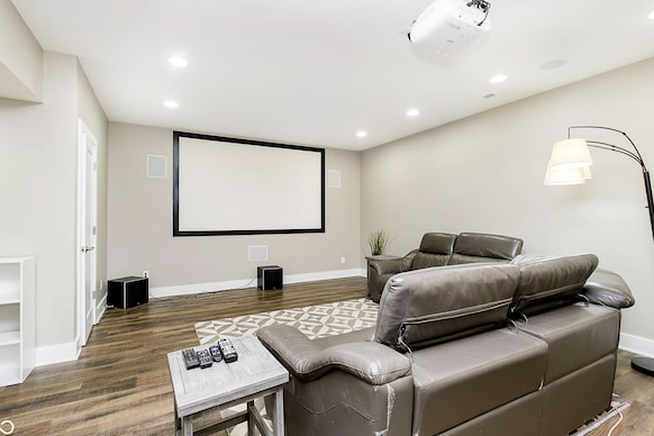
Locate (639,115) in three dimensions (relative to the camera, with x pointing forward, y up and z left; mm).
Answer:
(2994, 976, -2966)

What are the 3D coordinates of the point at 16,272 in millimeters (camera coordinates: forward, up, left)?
(2608, -445, 2544)

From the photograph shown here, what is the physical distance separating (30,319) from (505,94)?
17.2 feet

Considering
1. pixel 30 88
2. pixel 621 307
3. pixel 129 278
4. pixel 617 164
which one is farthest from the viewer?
pixel 129 278

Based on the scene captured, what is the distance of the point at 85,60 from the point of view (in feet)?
9.43

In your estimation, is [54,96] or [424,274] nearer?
[424,274]

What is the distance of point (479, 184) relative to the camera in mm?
4465

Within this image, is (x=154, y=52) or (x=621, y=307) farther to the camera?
(x=154, y=52)

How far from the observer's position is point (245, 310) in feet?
14.2

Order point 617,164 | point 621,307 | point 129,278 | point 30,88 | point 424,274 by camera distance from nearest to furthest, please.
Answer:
point 424,274 → point 621,307 → point 30,88 → point 617,164 → point 129,278

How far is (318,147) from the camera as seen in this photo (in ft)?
21.2

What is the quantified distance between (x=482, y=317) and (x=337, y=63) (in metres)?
2.49

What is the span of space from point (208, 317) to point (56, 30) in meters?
3.20

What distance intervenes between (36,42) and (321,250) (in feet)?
16.4

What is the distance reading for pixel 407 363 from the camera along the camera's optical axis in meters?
1.15

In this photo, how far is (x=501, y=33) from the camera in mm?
2505

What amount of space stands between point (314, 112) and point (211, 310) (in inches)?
120

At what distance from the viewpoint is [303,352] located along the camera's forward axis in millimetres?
1472

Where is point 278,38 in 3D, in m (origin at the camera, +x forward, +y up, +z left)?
(2.56, 1.46, 0.40)

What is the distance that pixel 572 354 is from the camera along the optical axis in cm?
170

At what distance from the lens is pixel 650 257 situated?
117 inches

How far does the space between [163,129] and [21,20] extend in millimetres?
2817
